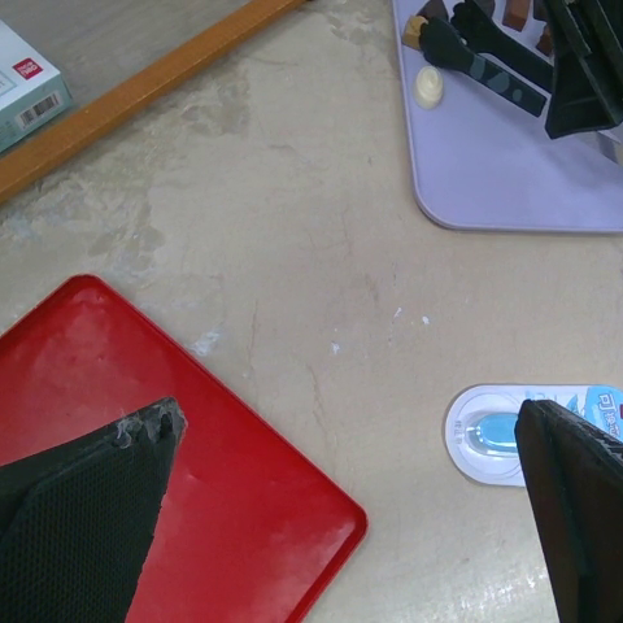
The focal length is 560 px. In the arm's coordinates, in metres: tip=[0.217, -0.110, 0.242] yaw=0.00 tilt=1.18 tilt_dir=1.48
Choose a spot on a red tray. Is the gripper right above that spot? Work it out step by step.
Red tray: at (261, 528)
Spot straight below the gripper: (294, 472)
Gap right in the picture ≈ -0.018 m
Gap up in the picture ≈ -0.035 m
Picture right, in the arm's axes = (cos(yaw), sin(yaw)) = (cos(0.00), sin(0.00)) = (1.000, 0.000)
Picture up, in the arm's axes = (-sin(yaw), cos(yaw)) = (0.000, 1.000)
Move = gap right * picture right + gap up * picture up = -0.018 * (1.000, 0.000) + (-0.035) * (0.000, 1.000) = (-0.018, -0.035) m
Target = tip + move = (0.217, -0.110) + (-0.018, -0.035) = (0.199, -0.145) m
Distance to move = sqrt((-0.018)^2 + (-0.035)^2) = 0.039 m
Lined up (within 0.02 m)? 0.039 >= 0.02, so no
